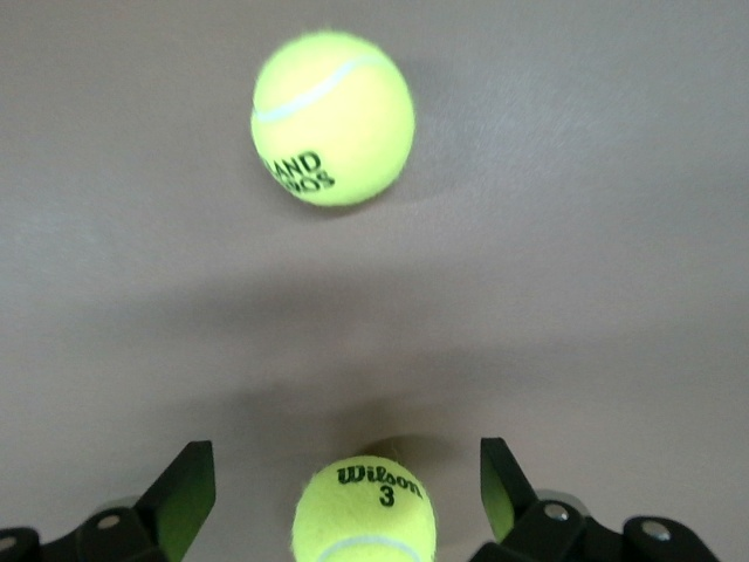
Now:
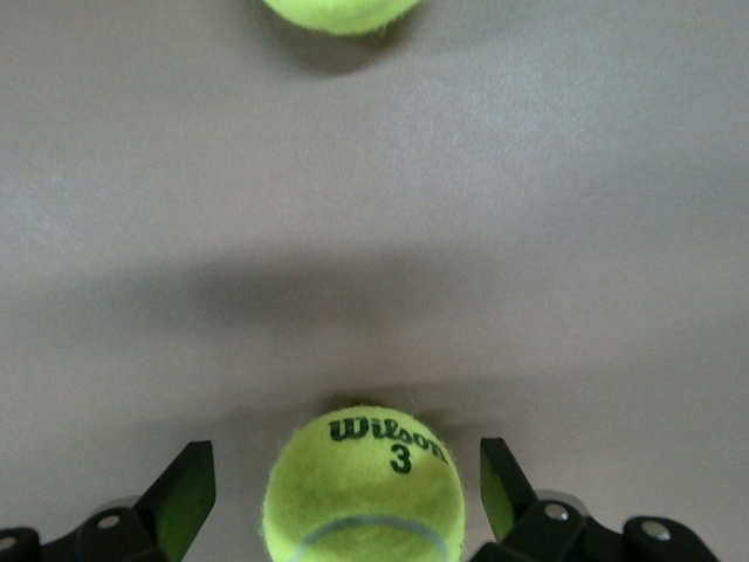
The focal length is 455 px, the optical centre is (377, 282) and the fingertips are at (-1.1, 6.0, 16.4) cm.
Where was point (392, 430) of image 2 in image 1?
[381, 475]
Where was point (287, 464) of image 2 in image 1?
[308, 500]
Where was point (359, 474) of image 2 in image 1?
[357, 508]
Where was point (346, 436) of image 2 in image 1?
[349, 480]
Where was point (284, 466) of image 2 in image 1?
[306, 502]
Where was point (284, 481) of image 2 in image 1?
[307, 513]
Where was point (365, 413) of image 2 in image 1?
[363, 462]
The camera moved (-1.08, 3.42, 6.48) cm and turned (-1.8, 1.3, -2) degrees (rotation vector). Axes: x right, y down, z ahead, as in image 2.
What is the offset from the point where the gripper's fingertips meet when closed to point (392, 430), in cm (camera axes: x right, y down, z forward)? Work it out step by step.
Match in image 1: (381, 475)
Lens distortion: small
With the camera's turn undone = (381, 475) rotated by (1.8, -1.3, 2) degrees = (364, 458)
Parallax in x = 364 - 392 = -28 px
Pixels from centre = 364 - 377 = -13 px
Depth = (focal length × move right - pixels from centre × move ahead) / parallax = (455 × (-1.08) - (-13) × 6.48) / (-28) = (-491.4 - (-84.24)) / (-28) = -407.16 / (-28) = 14.5 cm
Right of the camera = (x - centre x) × depth / focal length = (392 - 377) × 14.5 / 455 = 0.5 cm
Down from the camera = (y - centre y) × depth / focal length = (430 - 282) × 14.5 / 455 = 4.7 cm
Offset = (right, down, depth) - fingertips = (0.5, 4.7, 14.5) - (-1.1, 6.0, 16.4) = (1.6, -1.3, -1.9) cm
Is that point where the fingertips would close? maybe
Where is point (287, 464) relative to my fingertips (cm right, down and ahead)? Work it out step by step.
Match in image 1: (308, 500)
Lens distortion: small, but the parallax is too slight for a reliable depth
Estimated depth ≈ 14.9 cm
Right of the camera = (x - centre x) × depth / focal length = (287 - 377) × 14.9 / 455 = -2.9 cm
Down from the camera = (y - centre y) × depth / focal length = (464 - 282) × 14.9 / 455 = 6.0 cm
Offset = (right, down, depth) - fingertips = (-2.9, 6.0, 14.9) - (-1.1, 6.0, 16.4) = (-1.8, 0.0, -1.5) cm
Is that point where the fingertips would close? yes
